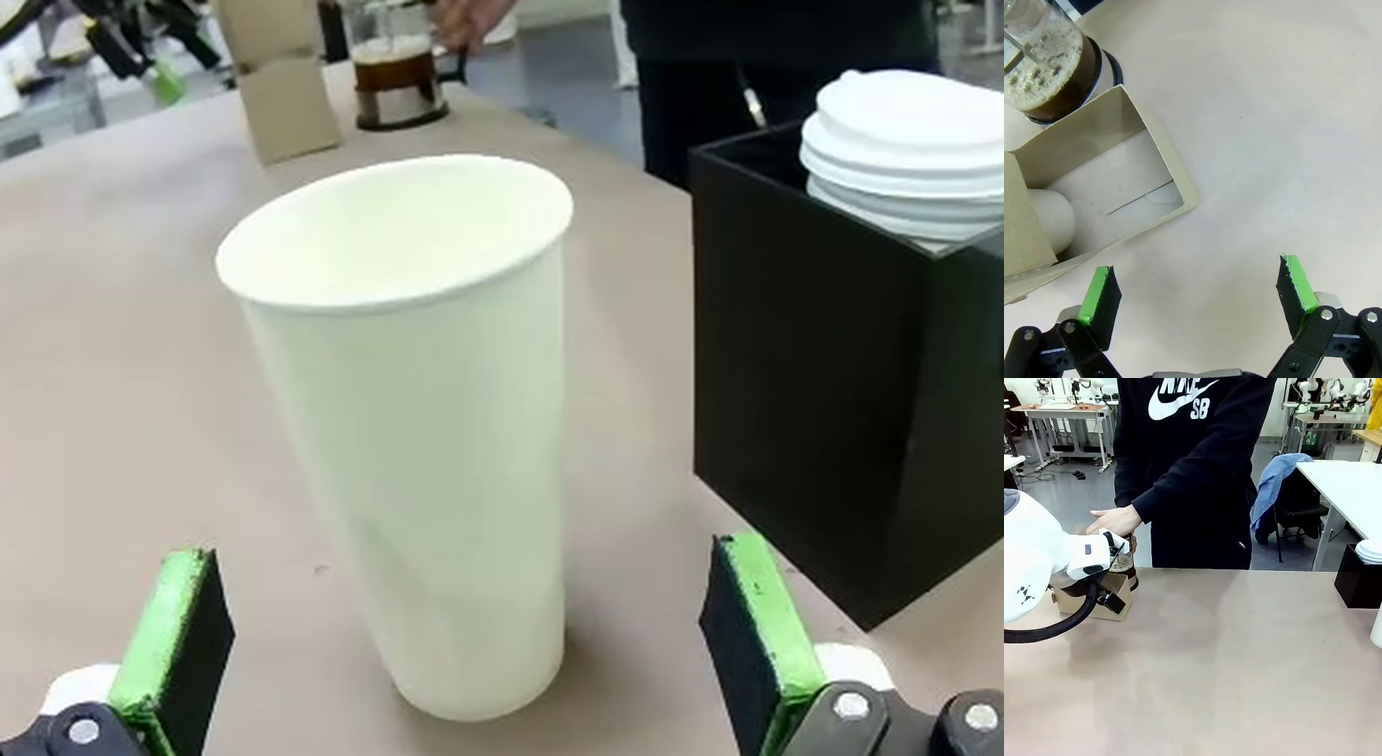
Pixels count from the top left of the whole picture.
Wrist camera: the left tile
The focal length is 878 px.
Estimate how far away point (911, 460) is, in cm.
23.2
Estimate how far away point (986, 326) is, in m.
0.221
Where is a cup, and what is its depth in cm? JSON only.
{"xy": [418, 432], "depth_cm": 19.8}
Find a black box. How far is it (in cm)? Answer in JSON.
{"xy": [887, 384], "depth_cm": 23.0}
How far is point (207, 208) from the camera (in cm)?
76.0
